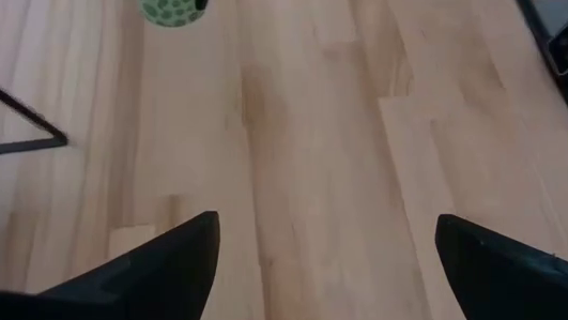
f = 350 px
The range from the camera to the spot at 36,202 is 13 in.
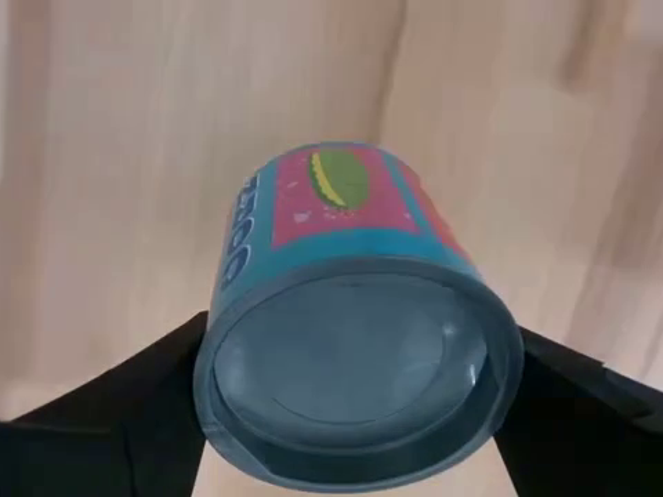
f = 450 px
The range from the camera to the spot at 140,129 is 6 in.
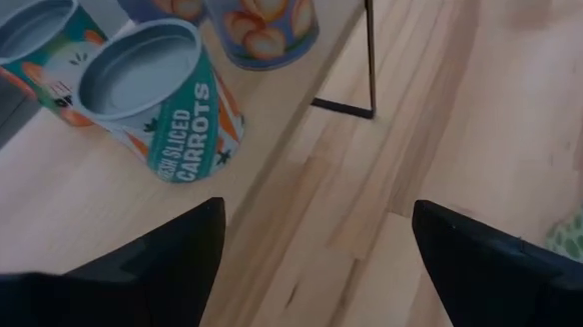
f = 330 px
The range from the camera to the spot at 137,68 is 6 in.
